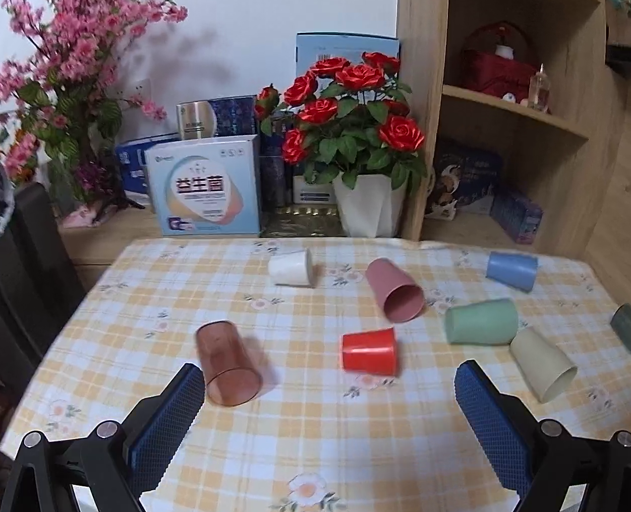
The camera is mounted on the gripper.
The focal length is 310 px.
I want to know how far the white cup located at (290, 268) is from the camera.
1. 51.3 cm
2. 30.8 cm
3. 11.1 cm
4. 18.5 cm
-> 1
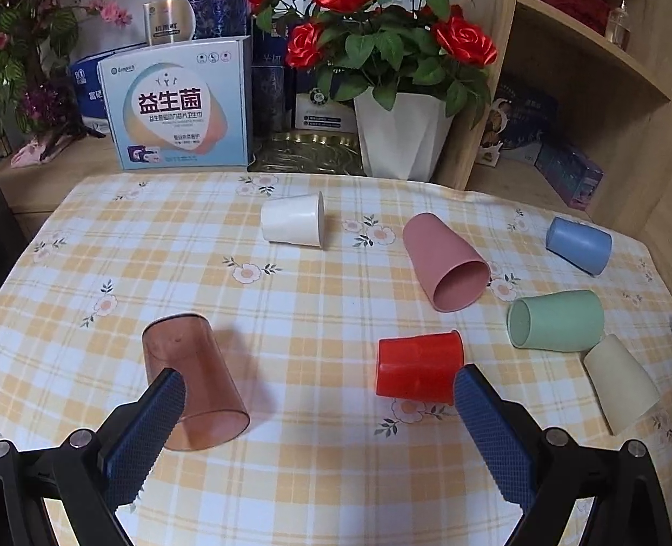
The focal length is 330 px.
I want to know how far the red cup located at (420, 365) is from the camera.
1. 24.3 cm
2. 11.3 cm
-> 1
